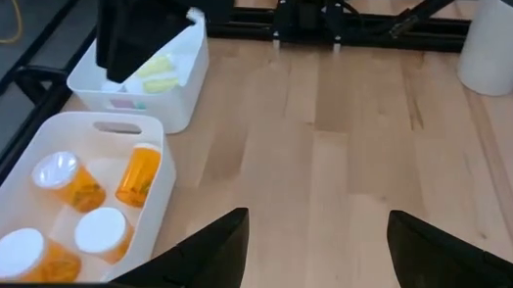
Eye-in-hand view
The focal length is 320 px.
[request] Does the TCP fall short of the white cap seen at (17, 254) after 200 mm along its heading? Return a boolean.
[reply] False
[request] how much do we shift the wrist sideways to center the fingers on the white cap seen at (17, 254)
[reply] Left by 256 mm
